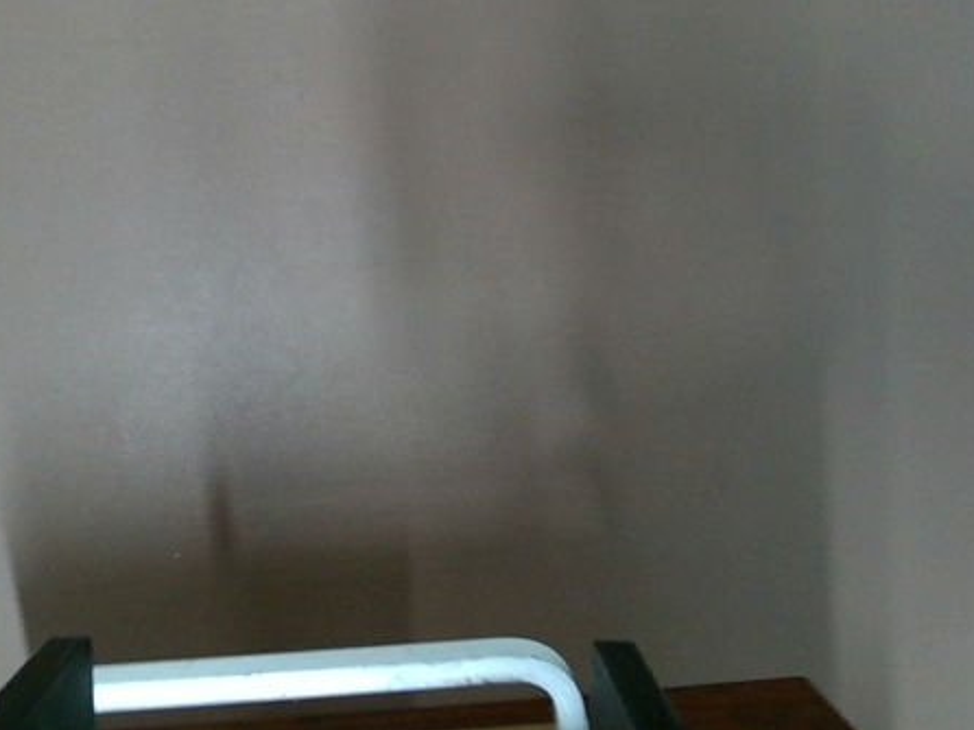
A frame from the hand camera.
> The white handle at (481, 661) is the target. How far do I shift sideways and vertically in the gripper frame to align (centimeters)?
3.2 right, 2.7 down
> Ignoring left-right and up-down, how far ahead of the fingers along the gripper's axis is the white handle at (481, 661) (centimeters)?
5.6
